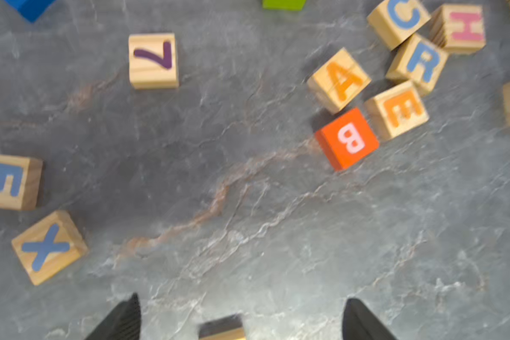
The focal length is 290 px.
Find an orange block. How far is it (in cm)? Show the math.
Pixel: (347, 141)
Edges: (325, 154), (369, 126)
Span in the image = sqrt((369 - 325)**2 + (154 - 126)**2) = 52 px
Physical span ~ 3.3 cm
Depth = focal length * physical span / span in the image = 290 * 3.3 / 52 = 18.4 cm
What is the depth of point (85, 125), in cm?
19.2
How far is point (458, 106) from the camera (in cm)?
21.3
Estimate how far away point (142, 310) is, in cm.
18.2
